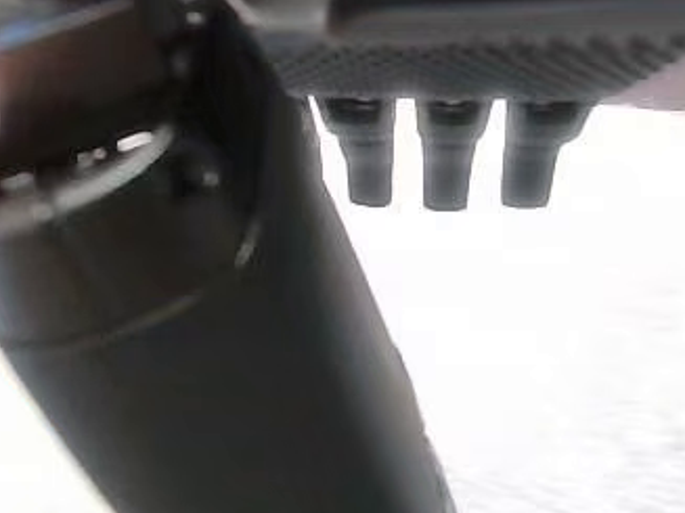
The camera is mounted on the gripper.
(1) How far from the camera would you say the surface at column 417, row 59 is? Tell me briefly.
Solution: The distance between the lens and the surface at column 417, row 59 is 2.8 in.
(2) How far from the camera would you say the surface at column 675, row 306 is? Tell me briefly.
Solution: The distance between the lens and the surface at column 675, row 306 is 23.3 in.
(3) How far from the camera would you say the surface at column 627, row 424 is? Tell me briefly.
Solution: The distance between the lens and the surface at column 627, row 424 is 21.5 in.
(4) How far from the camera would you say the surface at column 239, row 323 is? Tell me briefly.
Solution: The distance between the lens and the surface at column 239, row 323 is 2.4 in.
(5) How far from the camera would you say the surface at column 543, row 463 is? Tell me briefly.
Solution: The distance between the lens and the surface at column 543, row 463 is 22.5 in.
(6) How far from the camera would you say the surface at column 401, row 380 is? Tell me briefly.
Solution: The distance between the lens and the surface at column 401, row 380 is 3.1 in.
